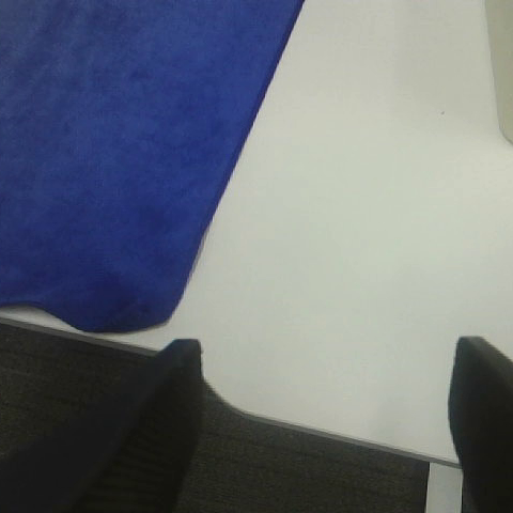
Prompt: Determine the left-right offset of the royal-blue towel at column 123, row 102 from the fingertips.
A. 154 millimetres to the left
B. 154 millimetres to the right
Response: A

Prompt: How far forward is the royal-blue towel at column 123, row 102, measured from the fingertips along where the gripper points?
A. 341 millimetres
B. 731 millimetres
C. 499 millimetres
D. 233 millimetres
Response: A

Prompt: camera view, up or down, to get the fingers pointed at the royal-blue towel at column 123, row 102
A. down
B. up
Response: B

